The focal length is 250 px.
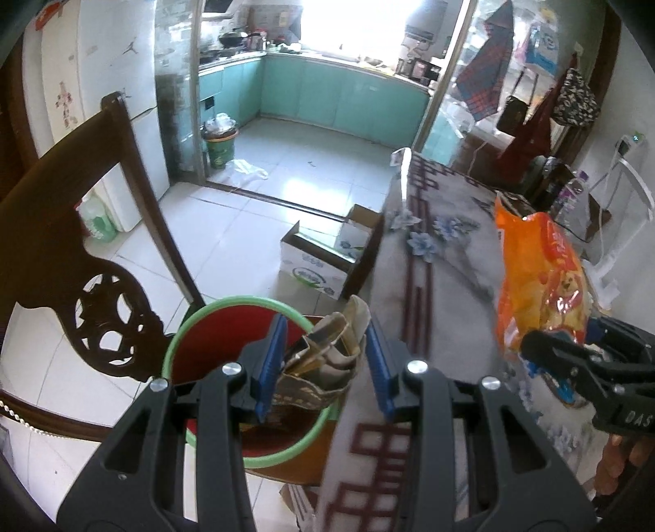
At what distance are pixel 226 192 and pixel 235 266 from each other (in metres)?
0.61

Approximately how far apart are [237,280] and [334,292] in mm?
460

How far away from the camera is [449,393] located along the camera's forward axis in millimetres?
63

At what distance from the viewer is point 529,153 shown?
0.78m

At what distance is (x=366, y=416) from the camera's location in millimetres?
225

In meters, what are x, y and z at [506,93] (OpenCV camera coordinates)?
(0.789, -0.714, 0.707)

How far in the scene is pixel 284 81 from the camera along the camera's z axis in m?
2.10

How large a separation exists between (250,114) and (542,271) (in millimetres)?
2740

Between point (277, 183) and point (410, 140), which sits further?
point (410, 140)

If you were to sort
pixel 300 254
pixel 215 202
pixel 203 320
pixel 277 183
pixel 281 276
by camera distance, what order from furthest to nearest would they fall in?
1. pixel 277 183
2. pixel 215 202
3. pixel 281 276
4. pixel 300 254
5. pixel 203 320

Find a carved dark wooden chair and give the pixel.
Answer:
[82, 254]

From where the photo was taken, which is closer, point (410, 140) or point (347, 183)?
point (347, 183)

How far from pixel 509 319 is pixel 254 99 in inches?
108.47

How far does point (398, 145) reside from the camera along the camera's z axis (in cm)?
239.1

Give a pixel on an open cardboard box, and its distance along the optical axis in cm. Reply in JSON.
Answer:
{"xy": [328, 262], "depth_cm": 105.2}

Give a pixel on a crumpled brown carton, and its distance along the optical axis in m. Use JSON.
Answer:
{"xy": [328, 356], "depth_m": 0.109}

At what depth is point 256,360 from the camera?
0.280ft

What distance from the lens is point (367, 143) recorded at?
7.800 ft

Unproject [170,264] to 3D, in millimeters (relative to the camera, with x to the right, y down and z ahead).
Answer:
(-299, 15, 417)

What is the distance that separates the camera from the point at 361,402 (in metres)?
0.24
